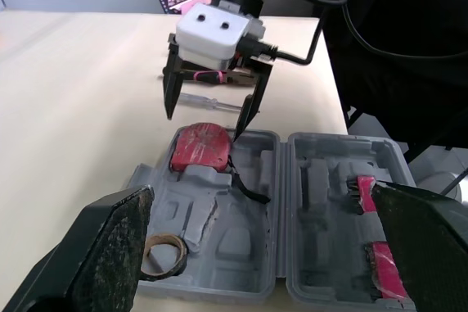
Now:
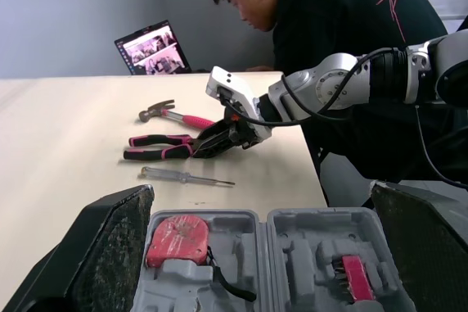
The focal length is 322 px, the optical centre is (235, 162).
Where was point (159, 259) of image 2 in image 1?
[183, 164]
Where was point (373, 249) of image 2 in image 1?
[389, 174]
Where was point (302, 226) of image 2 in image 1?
[322, 151]
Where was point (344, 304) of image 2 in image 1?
[353, 215]
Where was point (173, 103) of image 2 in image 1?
hidden
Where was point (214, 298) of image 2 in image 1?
[231, 200]
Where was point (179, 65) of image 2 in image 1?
hidden
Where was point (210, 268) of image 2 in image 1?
[229, 175]
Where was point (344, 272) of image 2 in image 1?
[357, 189]
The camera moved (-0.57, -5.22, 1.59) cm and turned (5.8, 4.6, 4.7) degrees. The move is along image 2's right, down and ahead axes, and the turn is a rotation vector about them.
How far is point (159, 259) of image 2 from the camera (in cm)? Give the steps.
Match in image 1: (183, 164)
Lens distortion: small
Corrected for the turn = (183, 164) rotated by (-5.8, -4.6, -4.7) degrees = (157, 202)
Shift in y = 202 - 259 = -57 px
Pixels from centre = 202 - 162 = 40 px
Depth = (focal length × move down - pixels from centre × move ahead) / shift = (322 × (-5.22) - 40 × 1.59) / (-57) = (-1680.84 - 63.6) / (-57) = -1744.44 / (-57) = 30.6 cm
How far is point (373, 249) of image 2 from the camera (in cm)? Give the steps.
Match in image 1: (389, 174)
Lens distortion: small
Corrected for the turn = (389, 174) rotated by (-5.8, -4.6, -4.7) degrees = (361, 195)
Shift in y = 195 - 249 = -54 px
Pixels from centre = 195 - 162 = 33 px
Depth = (focal length × move down - pixels from centre × move ahead) / shift = (322 × (-5.22) - 33 × 1.59) / (-54) = (-1680.84 - 52.47) / (-54) = -1733.31 / (-54) = 32.1 cm
